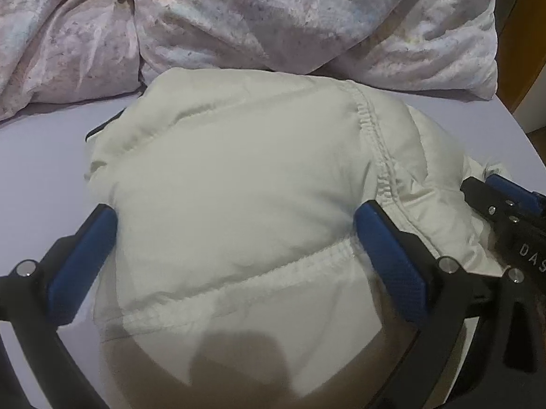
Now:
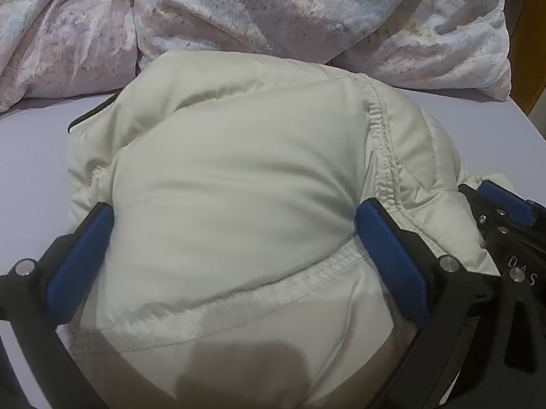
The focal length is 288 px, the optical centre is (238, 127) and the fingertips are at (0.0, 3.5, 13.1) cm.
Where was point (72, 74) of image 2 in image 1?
[78, 82]
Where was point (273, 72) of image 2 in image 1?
[265, 86]
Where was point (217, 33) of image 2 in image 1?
[216, 43]
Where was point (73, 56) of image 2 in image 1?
[79, 65]
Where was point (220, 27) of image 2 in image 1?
[219, 37]
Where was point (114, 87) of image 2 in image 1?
[118, 92]
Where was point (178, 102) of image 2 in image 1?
[177, 114]
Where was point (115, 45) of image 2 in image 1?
[118, 54]
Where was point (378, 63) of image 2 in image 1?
[368, 66]
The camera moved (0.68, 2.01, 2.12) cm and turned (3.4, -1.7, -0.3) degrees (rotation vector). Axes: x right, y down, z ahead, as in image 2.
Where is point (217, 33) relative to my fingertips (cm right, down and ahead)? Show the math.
Same point in image 1: (216, 43)
Lens distortion: small
Corrected for the turn = (216, 43) rotated by (-3.4, 1.7, 0.3) degrees = (225, 61)
Shift in y = 61 - 33 = 28 px
Pixels from centre = 61 - 127 = -66 px
Depth = (focal length * move down - pixels from centre * move ahead) / shift = (288 * 2.01 - (-66) * 2.12) / 28 = (578.88 - (-139.92)) / 28 = 718.8 / 28 = 25.7 cm
Right of the camera ≈ -2.0 cm
Down from the camera ≈ -8.6 cm
Offset = (right, down, depth) - fingertips = (-2.0, -8.6, 25.7) - (0.0, 3.5, 13.1) = (-2.0, -12.1, 12.6) cm
Between the fingers? no
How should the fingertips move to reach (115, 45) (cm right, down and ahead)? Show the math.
Same point in image 1: (118, 54)
Lens distortion: significant, but it mostly cancels in the depth
Corrected for the turn = (118, 54) rotated by (-3.4, 1.7, 0.3) degrees = (130, 72)
Shift in y = 72 - 45 = 27 px
Pixels from centre = 72 - 127 = -55 px
Depth = (focal length * move down - pixels from centre * move ahead) / shift = (288 * 2.01 - (-55) * 2.12) / 27 = (578.88 - (-116.6)) / 27 = 695.48 / 27 = 25.8 cm
Right of the camera ≈ -12.2 cm
Down from the camera ≈ -8.1 cm
Offset = (right, down, depth) - fingertips = (-12.2, -8.1, 25.8) - (0.0, 3.5, 13.1) = (-12.2, -11.6, 12.7) cm
Between the fingers? no
